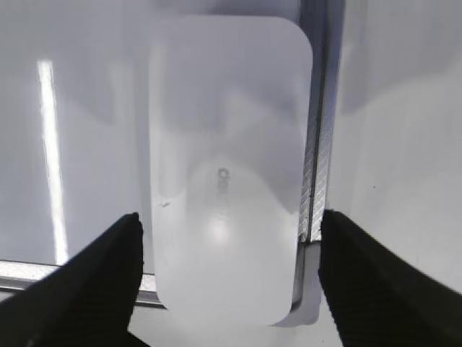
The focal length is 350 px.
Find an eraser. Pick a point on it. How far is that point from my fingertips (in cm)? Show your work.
Where the fingertips would meet: at (229, 234), depth ≈ 12.1 cm
Eraser: at (228, 166), depth ≈ 15.0 cm
Forward = object depth - fingertip depth = 15.0 - 12.1 = 2.9 cm
Right of the fingertips ≈ -0.1 cm
Down from the fingertips ≈ -2.3 cm
Distance = √(forward² + right² + down²) = √(2.9² + (-0.1)² + (-2.3)²) = 3.7 cm
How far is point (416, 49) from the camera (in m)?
0.163
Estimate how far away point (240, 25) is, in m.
0.141
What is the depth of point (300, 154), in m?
0.144
